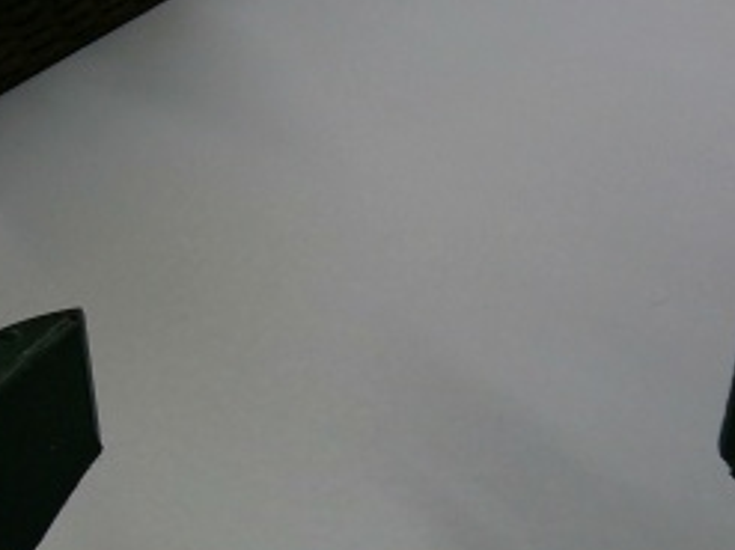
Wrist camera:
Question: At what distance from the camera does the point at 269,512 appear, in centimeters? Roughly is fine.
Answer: 19cm.

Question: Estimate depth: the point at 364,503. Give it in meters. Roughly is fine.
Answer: 0.19m.

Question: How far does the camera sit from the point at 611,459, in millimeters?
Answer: 184mm.

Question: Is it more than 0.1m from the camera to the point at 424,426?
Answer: Yep.

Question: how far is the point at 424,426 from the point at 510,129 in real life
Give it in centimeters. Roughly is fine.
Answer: 15cm.

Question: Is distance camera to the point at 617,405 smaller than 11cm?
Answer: Nope.

